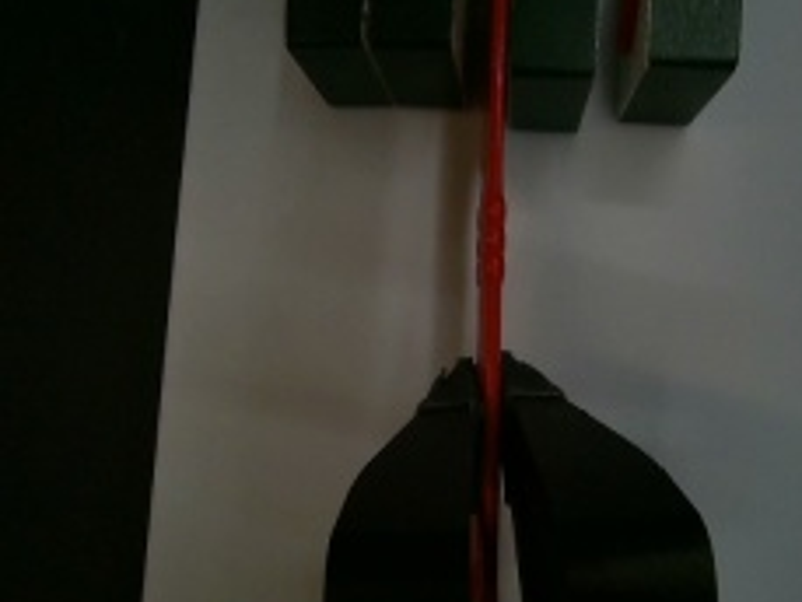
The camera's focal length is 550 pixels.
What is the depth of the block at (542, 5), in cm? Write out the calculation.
Real size ≈ 1.9 cm
Endpoints: (512, 4), (596, 7)
Apparent size = √((596 − 512)² + (7 − 4)²) = 84 px
Distance from the camera = focal length × real size / apparent size = 550 × 1.9 / 84 = 12.4 cm
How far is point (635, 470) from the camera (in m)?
0.084
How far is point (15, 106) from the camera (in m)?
0.181
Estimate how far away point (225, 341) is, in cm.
17.4
